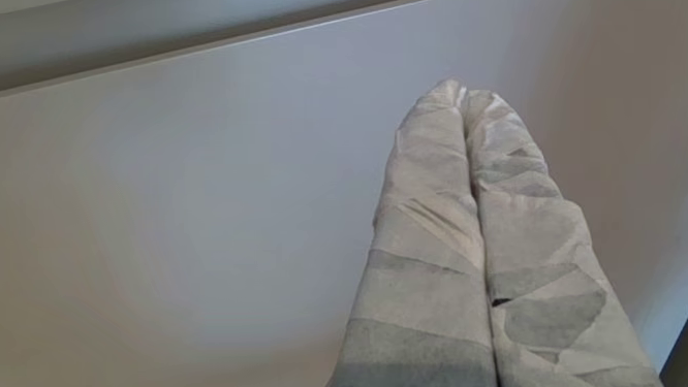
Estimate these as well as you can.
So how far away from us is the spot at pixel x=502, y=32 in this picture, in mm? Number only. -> 300
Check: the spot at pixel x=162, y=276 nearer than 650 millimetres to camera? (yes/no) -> yes
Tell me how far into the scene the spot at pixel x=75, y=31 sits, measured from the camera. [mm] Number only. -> 238
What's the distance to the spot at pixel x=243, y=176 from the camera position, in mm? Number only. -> 301
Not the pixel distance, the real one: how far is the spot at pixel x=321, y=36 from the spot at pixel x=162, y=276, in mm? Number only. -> 137
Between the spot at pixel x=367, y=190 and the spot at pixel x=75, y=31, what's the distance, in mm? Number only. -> 154
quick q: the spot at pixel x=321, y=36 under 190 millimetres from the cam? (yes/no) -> no
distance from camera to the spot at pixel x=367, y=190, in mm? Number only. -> 338
